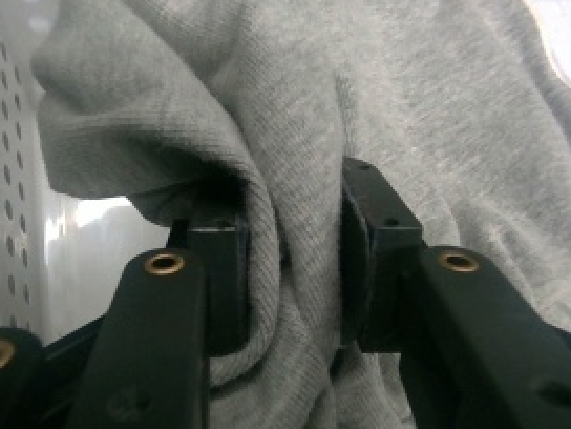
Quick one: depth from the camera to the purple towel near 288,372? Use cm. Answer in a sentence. I'd need a view that shows the purple towel, and this one doesn't.
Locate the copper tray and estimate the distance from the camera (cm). I don't see any copper tray in this image.
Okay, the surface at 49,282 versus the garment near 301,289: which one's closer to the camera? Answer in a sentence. The surface at 49,282 and the garment near 301,289 differ in depth, and the closer of them is the garment near 301,289.
